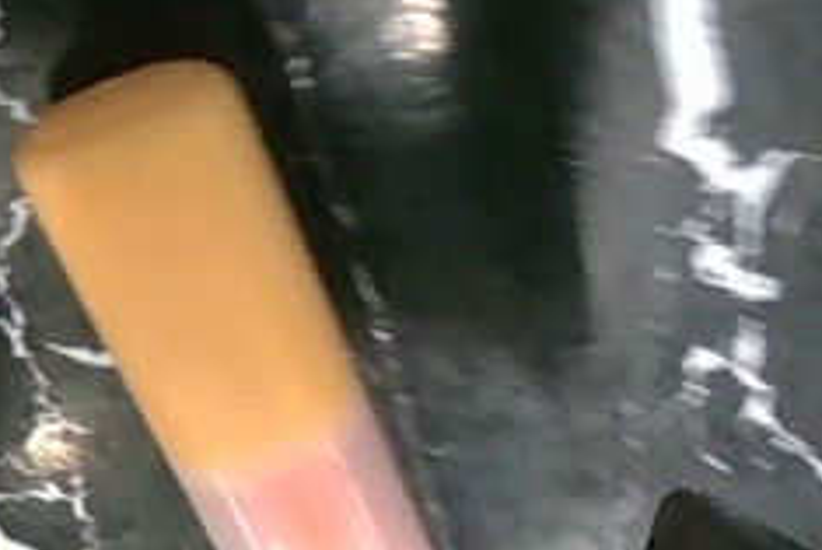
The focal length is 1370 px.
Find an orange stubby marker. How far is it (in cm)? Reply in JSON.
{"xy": [264, 457], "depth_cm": 15.1}
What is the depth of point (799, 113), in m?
0.16
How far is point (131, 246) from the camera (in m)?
0.14
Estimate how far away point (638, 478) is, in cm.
17.8
